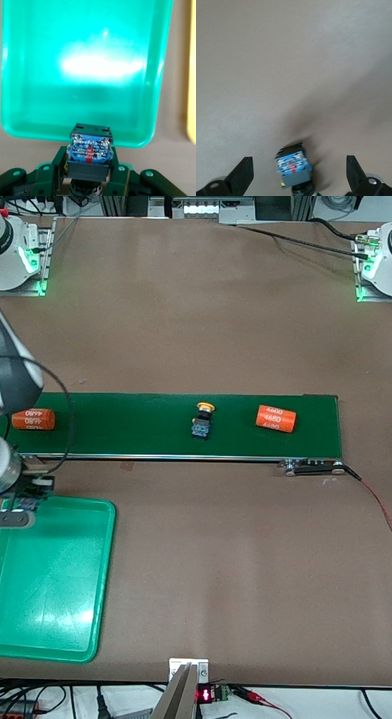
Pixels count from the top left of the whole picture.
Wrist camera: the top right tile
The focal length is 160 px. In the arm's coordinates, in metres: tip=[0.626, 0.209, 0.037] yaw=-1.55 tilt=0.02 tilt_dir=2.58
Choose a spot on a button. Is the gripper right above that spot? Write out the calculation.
Button: at (294, 165)
Going straight down, the gripper lands at: (302, 148)
Offset right in the image ≈ -0.009 m
Offset up in the image ≈ -0.017 m
Image right, in the arm's axes = (cos(yaw), sin(yaw)) = (cos(-1.55), sin(-1.55)) = (0.021, -1.000)
Image up, in the arm's axes = (-sin(yaw), cos(yaw)) = (1.000, 0.021)
Move = offset right × image right + offset up × image up = -0.009 × (0.021, -1.000) + (-0.017) × (1.000, 0.021) = (-0.017, 0.009) m
Target = tip + move = (0.626, 0.209) + (-0.017, 0.009) = (0.609, 0.218) m
Distance to move = √((-0.017)² + 0.009²) = 0.019 m
Lined up (within 0.02 m)? 0.019 < 0.02, so yes
